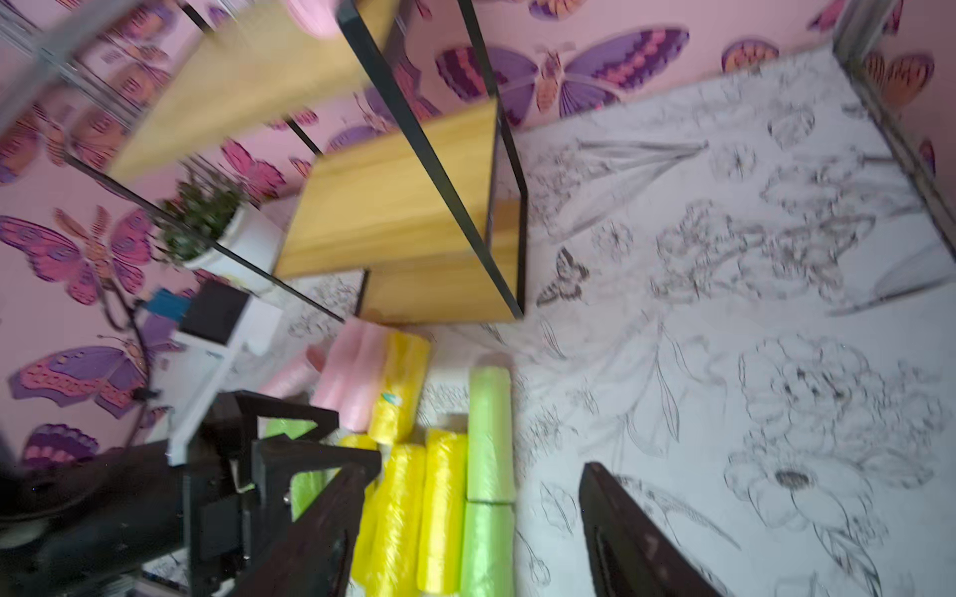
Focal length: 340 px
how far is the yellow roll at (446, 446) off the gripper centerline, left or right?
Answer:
left 29 mm
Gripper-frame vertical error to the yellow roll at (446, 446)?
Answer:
down 231 mm
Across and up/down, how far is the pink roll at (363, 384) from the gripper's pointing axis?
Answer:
left 150 mm, down 226 mm
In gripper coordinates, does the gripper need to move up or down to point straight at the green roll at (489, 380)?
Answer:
down
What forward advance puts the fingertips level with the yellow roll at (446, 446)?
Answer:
approximately 208 mm
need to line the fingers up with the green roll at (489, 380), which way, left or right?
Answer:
right
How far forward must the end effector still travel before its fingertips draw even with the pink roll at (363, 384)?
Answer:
approximately 301 mm
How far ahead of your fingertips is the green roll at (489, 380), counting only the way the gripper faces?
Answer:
approximately 253 mm
